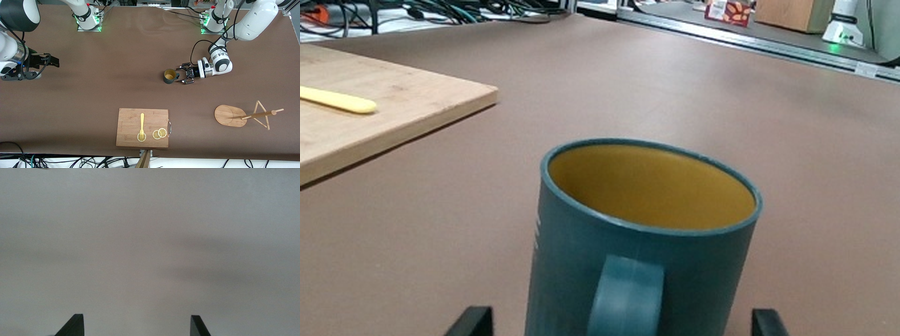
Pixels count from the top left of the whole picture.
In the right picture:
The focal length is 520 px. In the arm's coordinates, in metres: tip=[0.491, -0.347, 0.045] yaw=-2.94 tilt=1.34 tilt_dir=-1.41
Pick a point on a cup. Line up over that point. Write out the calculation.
Cup: pixel (641, 290)
Going straight down, the gripper lands at: (622, 322)
Gap right in the image ≈ 0.003 m
Gap up in the image ≈ -0.011 m, after correcting for the viewing angle (in raw pixels, the point is above the landing spot)
Image right, in the arm's axes = (cos(yaw), sin(yaw)) = (cos(-2.94), sin(-2.94)) = (-0.980, -0.200)
Image up, in the arm's axes = (-sin(yaw), cos(yaw)) = (0.200, -0.980)
Move = gap right · image right + gap up · image up = 0.003 · (-0.980, -0.200) + (-0.011) · (0.200, -0.980) = (-0.005, 0.010) m
Goal = tip + move = (0.491, -0.347) + (-0.005, 0.010) = (0.486, -0.337) m
Length of the move = √((-0.005)² + 0.010²) = 0.011 m
Already lined up (within 0.02 m)? 0.011 < 0.02, so yes
